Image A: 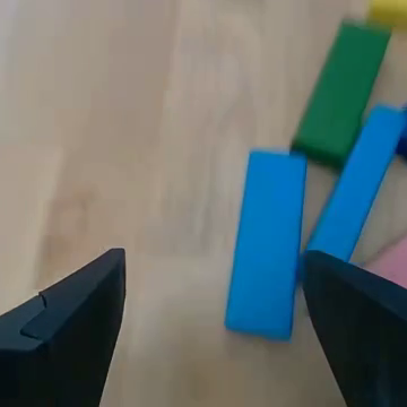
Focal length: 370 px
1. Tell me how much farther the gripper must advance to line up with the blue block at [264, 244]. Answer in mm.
Roughly 33 millimetres.
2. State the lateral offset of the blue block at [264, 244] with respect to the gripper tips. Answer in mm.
Right by 21 millimetres.
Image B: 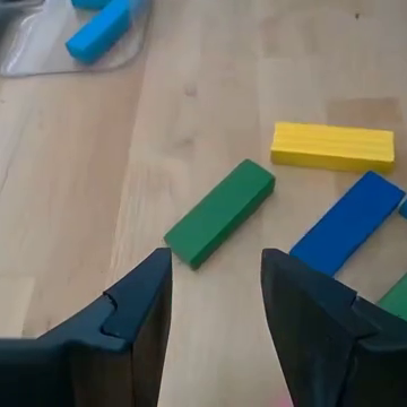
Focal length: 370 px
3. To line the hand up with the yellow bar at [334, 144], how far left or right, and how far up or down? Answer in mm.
Right by 82 millimetres, up by 14 millimetres.
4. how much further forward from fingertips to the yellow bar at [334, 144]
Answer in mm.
Roughly 130 millimetres.
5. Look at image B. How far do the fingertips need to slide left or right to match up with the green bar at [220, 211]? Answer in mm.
Right by 12 millimetres.
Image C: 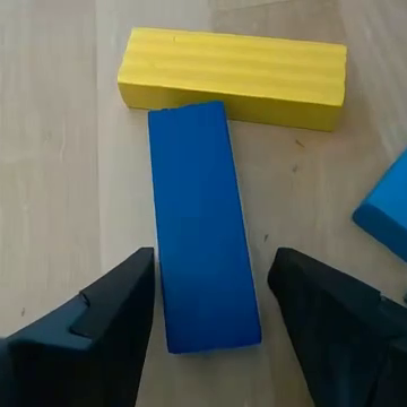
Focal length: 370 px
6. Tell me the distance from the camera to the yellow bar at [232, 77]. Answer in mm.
Roughly 105 millimetres.
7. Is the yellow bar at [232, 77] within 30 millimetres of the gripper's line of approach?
No.
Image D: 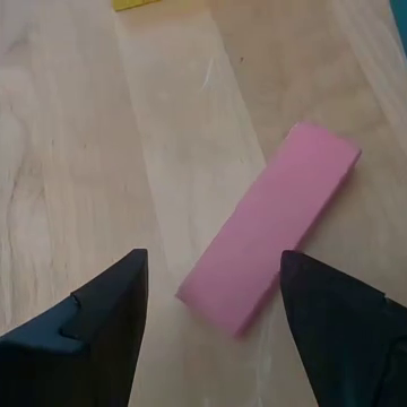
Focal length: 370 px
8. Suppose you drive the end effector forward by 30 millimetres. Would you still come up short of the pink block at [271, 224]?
No.
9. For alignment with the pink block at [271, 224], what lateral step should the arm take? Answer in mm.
Right by 19 millimetres.
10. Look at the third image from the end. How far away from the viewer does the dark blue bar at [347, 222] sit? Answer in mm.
Roughly 203 millimetres.
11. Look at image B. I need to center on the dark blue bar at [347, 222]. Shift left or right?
Right.
